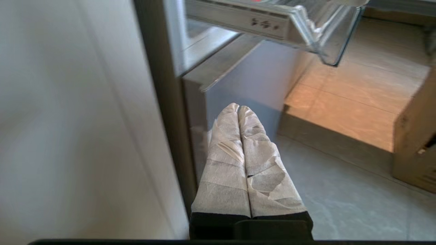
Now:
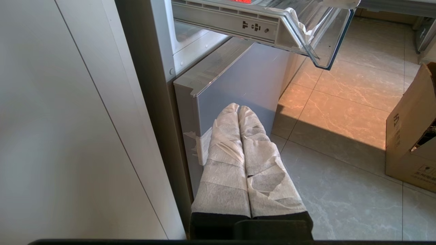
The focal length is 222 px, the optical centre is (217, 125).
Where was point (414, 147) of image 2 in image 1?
[422, 150]
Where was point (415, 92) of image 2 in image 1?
[425, 94]
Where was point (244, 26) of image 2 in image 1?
[253, 23]
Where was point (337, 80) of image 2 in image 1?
[344, 81]
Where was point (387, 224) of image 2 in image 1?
[392, 226]
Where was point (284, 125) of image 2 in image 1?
[290, 125]
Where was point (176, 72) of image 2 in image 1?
[185, 67]
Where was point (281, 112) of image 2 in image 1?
[287, 112]
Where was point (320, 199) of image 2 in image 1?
[324, 199]
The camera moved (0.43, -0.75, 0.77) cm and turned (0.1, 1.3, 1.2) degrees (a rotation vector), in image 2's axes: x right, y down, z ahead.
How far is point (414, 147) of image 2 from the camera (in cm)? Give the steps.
Same point in image 1: (422, 150)
Lens distortion: small
With the camera's turn undone = (422, 150) rotated by (-0.1, -1.3, -1.2) degrees = (413, 146)
Disparity in x = 413 − 414 = -1 px, too small to triangulate
Estimated depth ≈ 97.1 cm
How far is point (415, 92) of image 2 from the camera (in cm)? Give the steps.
Same point in image 1: (425, 94)
Lens distortion: small
With the camera's turn undone = (425, 94) rotated by (-0.1, -1.3, -1.2) degrees = (415, 91)
Disparity in y = 91 − 92 = -1 px, too small to triangulate
Estimated depth ≈ 115.2 cm
